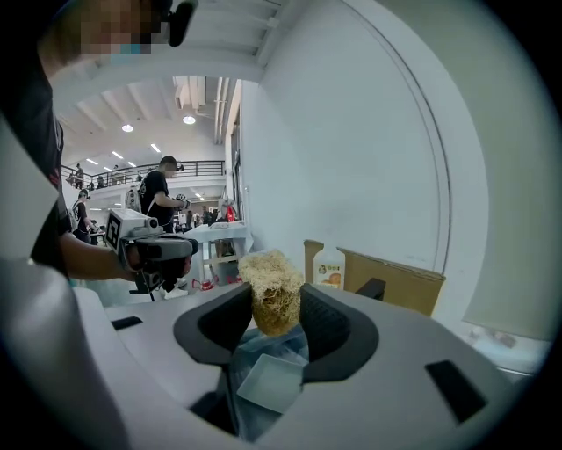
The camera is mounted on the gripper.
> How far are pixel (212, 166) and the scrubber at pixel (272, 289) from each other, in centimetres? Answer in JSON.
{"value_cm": 748.9}
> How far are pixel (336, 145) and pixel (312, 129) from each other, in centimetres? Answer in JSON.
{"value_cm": 20.9}
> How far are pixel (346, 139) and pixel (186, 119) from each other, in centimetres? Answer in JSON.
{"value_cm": 683.9}
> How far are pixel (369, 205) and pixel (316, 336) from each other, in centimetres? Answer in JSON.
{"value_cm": 44.2}
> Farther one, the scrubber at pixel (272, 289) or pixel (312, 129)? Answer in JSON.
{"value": "pixel (312, 129)"}
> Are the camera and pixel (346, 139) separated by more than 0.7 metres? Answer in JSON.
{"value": false}
